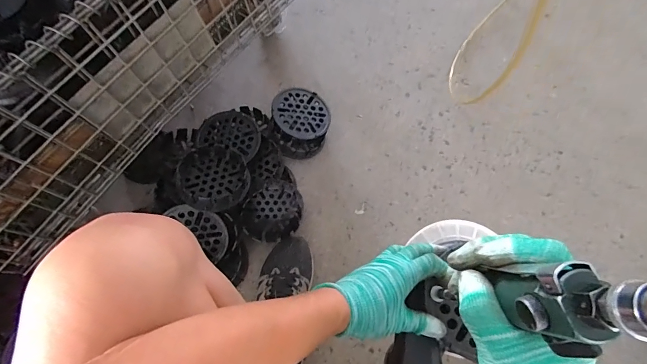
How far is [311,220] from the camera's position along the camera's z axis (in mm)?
749

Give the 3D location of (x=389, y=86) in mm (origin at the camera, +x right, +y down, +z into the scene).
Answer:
(164, -239, 843)

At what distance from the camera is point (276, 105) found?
74.3cm

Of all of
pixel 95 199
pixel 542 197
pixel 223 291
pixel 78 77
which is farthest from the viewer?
pixel 542 197

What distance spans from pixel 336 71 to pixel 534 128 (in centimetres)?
49.9

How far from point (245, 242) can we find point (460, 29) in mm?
756

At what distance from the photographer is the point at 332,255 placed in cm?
73.4

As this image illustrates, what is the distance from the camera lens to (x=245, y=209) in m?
0.694

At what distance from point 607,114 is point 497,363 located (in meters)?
0.863

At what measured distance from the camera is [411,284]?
0.390 metres

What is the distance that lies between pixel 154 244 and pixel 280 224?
0.466 m

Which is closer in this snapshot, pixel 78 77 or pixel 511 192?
pixel 78 77

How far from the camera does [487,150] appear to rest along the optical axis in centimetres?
79.5

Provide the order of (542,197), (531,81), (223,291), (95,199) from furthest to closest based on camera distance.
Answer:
1. (531,81)
2. (542,197)
3. (95,199)
4. (223,291)

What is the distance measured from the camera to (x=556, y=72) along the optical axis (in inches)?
32.83

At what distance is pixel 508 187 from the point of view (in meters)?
0.764

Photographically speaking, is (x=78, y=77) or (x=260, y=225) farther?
(x=260, y=225)

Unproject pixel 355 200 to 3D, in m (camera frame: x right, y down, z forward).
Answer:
(0.072, 0.041, 0.766)

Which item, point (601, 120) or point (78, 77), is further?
point (601, 120)

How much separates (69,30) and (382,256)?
1.607 feet

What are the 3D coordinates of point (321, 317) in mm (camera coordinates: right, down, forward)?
(-2, 128, 318)

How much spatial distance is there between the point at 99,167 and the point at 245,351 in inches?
20.19

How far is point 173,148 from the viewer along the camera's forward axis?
739mm
